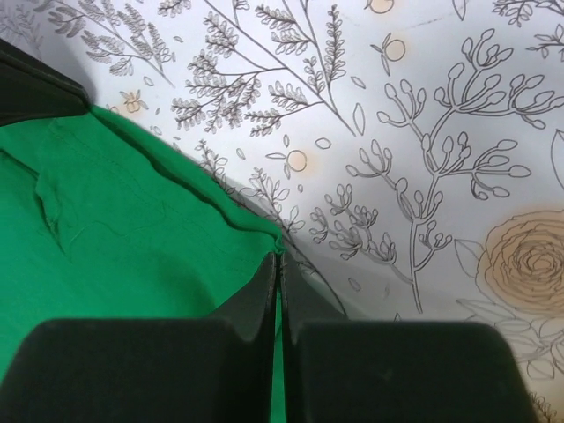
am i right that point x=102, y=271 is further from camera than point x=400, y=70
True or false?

True

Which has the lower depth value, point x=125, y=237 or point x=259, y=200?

Point x=259, y=200

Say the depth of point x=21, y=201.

22.0 cm

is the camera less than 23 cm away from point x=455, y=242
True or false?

True

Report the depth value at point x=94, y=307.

22.1 cm

